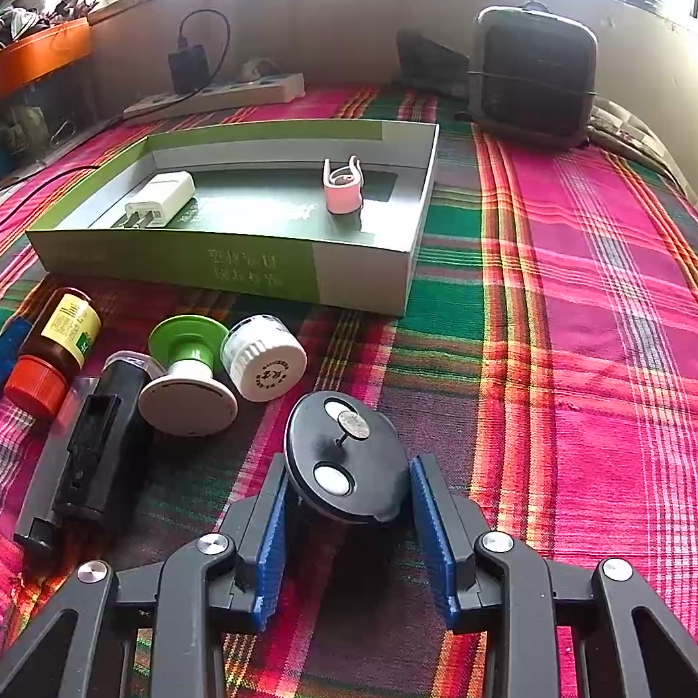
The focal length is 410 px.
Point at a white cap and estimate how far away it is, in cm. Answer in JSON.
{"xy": [263, 357], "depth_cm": 13.3}
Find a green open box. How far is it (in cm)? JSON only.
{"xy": [246, 264], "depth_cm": 17.3}
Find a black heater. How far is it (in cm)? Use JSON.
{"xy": [535, 79], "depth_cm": 26.7}
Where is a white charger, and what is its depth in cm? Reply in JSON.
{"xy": [160, 198], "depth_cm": 22.5}
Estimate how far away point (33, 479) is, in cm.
11.9
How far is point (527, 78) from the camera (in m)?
0.270
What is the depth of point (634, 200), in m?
0.256
